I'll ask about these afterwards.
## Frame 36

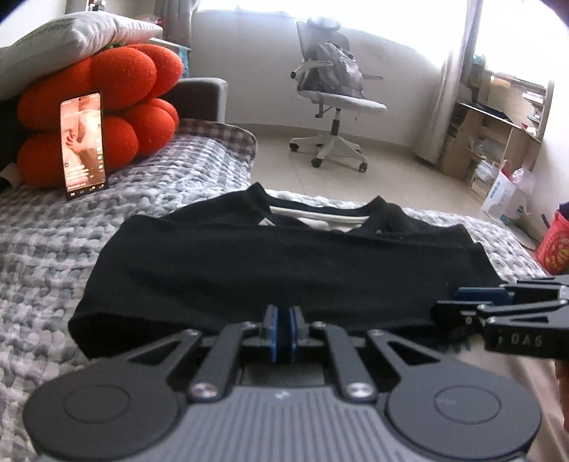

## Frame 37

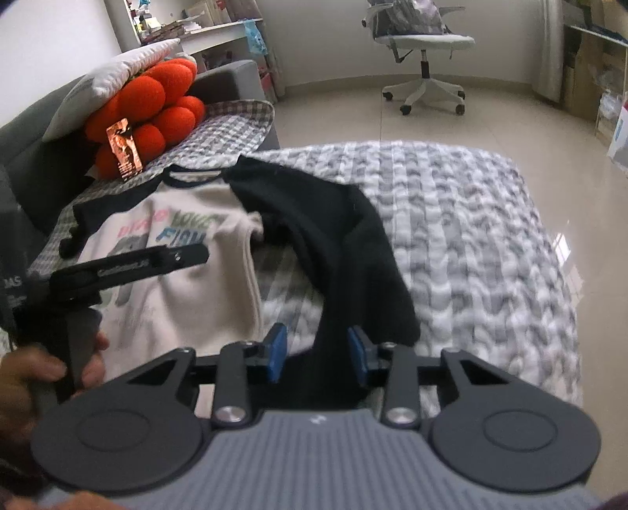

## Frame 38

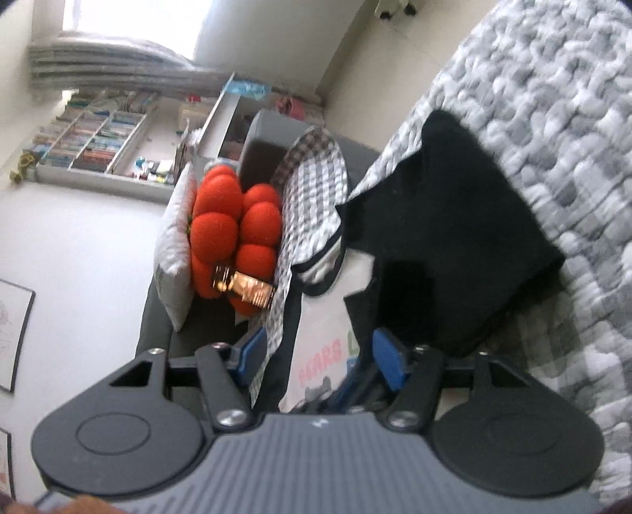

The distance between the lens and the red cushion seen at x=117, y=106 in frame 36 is 34 centimeters.
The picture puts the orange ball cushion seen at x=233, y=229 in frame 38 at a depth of 70 centimeters.
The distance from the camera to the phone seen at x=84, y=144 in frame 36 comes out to 30 centimeters.
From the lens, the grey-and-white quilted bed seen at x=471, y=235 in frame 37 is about 25 centimeters away.
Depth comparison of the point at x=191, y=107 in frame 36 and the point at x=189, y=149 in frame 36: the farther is the point at x=191, y=107 in frame 36.
